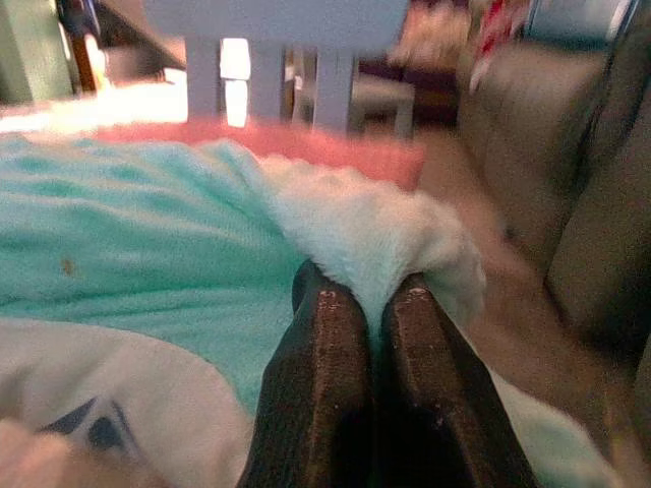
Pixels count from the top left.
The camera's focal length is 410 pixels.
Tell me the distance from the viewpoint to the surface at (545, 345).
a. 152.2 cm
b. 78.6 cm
b
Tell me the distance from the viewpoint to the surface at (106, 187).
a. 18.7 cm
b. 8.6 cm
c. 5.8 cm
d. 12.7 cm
d
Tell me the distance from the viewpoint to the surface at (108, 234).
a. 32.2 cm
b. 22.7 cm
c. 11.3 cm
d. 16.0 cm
c
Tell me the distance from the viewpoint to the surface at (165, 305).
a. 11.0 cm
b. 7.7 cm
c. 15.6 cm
a
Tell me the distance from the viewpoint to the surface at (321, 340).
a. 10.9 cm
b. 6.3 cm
b
